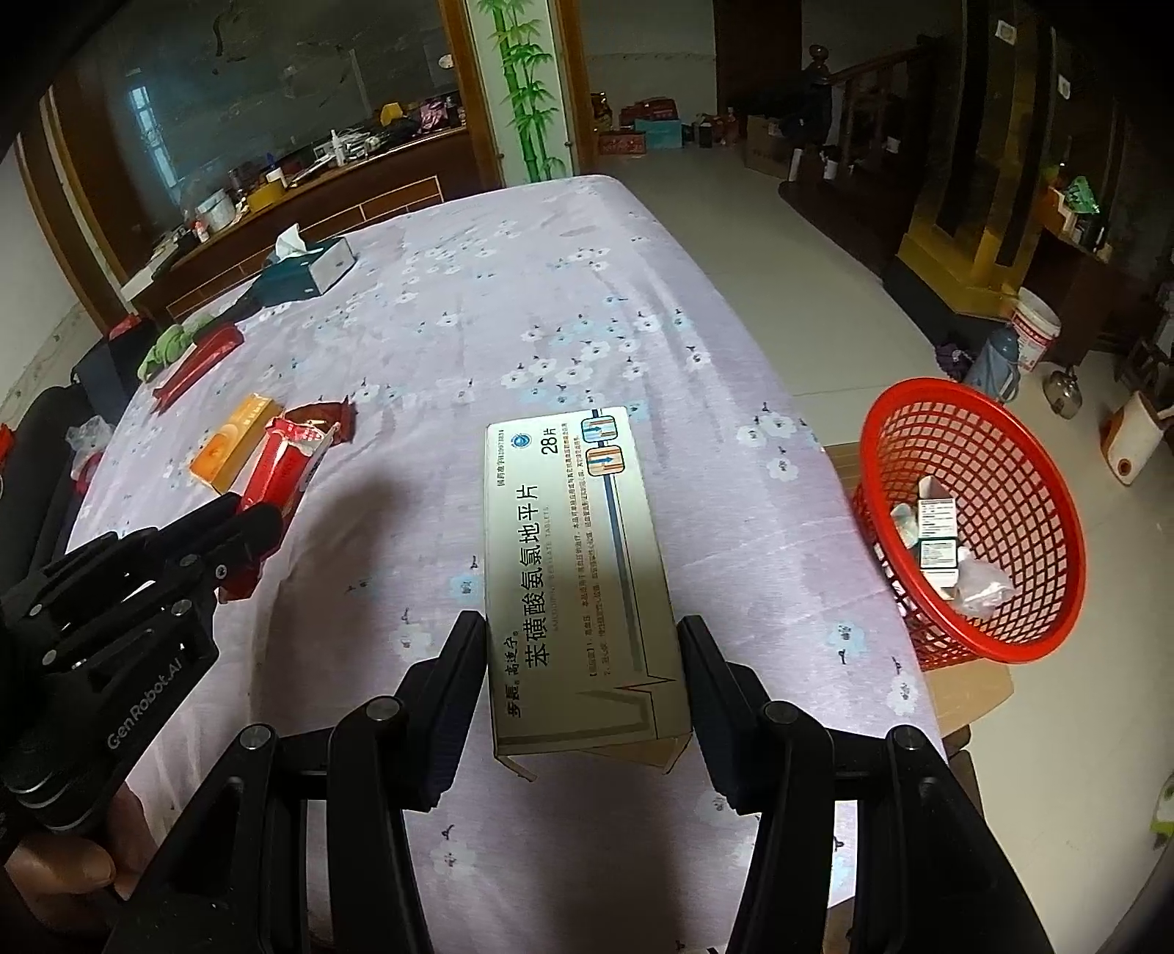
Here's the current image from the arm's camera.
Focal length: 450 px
Of the right or left border of the picture, which does the dark red snack wrapper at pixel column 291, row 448 sit away from? Right
Hit the basket at pixel column 927, row 425 from its right side, as seen in the image: would it move toward the picture's middle? Yes
